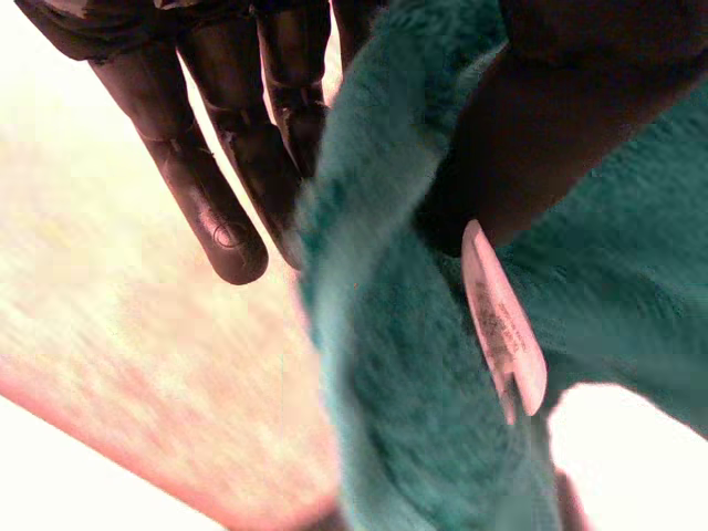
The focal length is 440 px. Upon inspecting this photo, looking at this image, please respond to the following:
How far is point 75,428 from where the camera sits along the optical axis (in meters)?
0.625

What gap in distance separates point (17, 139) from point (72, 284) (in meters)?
0.214

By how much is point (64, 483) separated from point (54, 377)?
0.478 feet

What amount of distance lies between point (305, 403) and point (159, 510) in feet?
0.817

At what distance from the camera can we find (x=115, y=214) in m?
0.631

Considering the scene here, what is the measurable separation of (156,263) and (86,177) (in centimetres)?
15.6

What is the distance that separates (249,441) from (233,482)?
0.067 m

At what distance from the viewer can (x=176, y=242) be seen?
2.132ft

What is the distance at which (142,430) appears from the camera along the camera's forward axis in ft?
2.114

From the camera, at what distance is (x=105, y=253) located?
2.065 feet

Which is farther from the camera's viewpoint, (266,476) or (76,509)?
(266,476)

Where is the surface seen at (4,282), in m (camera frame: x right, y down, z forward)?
(-0.490, 0.019, 0.603)

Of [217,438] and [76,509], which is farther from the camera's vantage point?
[217,438]

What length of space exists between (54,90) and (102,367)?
40.3 centimetres

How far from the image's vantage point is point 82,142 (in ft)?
2.032

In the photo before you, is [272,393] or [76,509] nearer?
[76,509]

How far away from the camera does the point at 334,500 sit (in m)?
0.706

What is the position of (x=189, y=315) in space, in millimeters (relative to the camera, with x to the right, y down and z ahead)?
(-250, 71, 656)

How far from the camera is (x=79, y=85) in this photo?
24.27 inches

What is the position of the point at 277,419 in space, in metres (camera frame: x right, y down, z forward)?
(-0.123, 0.238, 0.685)

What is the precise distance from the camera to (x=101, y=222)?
0.627 meters
